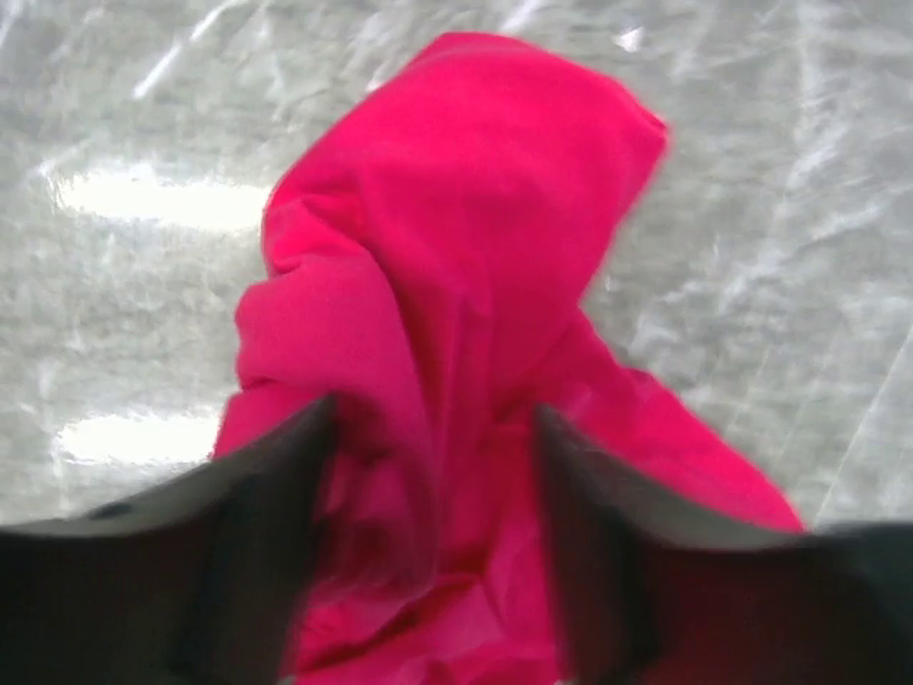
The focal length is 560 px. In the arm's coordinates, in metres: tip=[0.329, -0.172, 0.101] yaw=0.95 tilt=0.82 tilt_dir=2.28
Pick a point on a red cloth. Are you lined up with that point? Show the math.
Red cloth: pixel (438, 231)
Where the gripper would land if lowered vertically: (416, 396)
Offset right in the image ≈ 0.009 m
Offset up in the image ≈ 0.052 m
Image right, in the arm's axes = (cos(yaw), sin(yaw)) = (cos(0.95), sin(0.95)) = (0.582, 0.813)
Image up, in the arm's axes = (-sin(yaw), cos(yaw)) = (-0.813, 0.582)
Move = offset right × image right + offset up × image up = 0.009 × (0.582, 0.813) + 0.052 × (-0.813, 0.582) = (-0.037, 0.038) m
Goal = tip + move = (0.329, -0.172) + (-0.037, 0.038) = (0.292, -0.134) m
Distance to move = √((-0.037)² + 0.038²) = 0.053 m
Lined up (within 0.02 m)? 0.053 ≥ 0.02, so no
